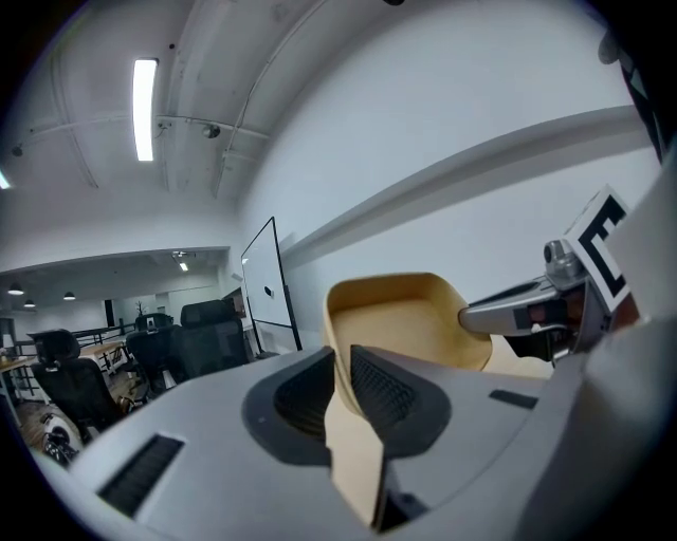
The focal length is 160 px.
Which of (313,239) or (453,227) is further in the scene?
(313,239)

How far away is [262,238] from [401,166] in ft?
4.14

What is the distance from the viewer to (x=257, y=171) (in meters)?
1.91

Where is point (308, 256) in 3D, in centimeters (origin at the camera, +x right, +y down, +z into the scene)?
(-28.5, -12.3, 145.3)

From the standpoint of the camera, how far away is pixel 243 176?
7.292ft

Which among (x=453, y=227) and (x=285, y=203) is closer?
(x=453, y=227)

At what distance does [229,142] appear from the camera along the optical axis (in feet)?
4.73

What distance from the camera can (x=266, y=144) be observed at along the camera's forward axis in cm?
170.2

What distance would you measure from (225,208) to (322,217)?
2.74 m

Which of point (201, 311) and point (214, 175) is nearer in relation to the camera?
point (201, 311)

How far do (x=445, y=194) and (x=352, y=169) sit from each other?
0.52 m

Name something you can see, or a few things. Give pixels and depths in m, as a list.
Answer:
- container (407,318): 0.162 m

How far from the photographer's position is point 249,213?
86.47 inches

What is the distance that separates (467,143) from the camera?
1.391 feet

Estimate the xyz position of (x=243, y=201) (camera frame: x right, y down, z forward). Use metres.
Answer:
(-1.650, -1.185, 2.400)

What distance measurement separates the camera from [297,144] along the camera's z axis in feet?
3.93

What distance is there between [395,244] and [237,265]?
110.87 inches

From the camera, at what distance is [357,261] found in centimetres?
106.3
